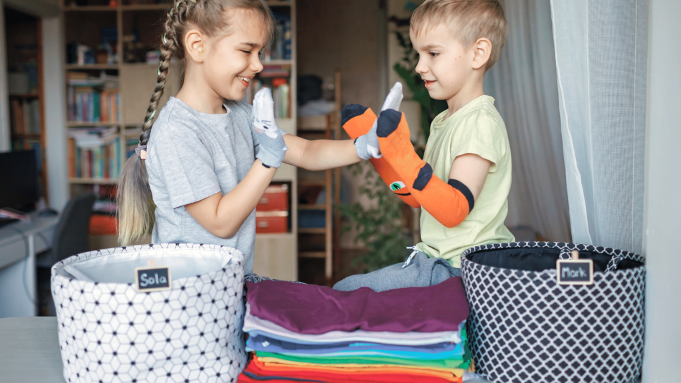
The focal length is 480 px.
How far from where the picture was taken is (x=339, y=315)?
68 centimetres

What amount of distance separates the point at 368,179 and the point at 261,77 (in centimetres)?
172

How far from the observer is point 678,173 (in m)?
0.62

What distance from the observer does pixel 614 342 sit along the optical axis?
2.10 feet

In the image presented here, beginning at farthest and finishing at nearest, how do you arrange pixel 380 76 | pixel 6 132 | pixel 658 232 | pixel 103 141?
pixel 380 76 → pixel 103 141 → pixel 6 132 → pixel 658 232

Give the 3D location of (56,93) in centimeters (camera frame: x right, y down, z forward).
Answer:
(-209, -72, 354)

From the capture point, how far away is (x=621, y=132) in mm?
787

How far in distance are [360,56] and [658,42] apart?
4152mm

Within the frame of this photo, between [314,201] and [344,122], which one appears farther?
[314,201]

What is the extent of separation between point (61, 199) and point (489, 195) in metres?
3.60

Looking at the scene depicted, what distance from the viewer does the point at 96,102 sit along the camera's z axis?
359 cm

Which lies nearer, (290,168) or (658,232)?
(658,232)

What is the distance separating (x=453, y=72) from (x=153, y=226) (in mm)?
700

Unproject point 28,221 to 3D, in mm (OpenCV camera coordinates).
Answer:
(-1924, 182, 2959)

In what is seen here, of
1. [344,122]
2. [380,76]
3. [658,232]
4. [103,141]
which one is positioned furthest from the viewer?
[380,76]

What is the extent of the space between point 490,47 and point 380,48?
375 centimetres

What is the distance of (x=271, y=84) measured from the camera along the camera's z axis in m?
3.47

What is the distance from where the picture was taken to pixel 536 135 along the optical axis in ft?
6.56

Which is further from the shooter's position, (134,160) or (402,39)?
(402,39)

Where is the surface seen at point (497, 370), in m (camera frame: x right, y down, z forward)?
(0.22, 0.25, 0.69)

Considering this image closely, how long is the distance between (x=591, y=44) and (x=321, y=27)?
4068 millimetres

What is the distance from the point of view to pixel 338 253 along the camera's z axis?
4.32 m

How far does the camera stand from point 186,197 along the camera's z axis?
86 centimetres
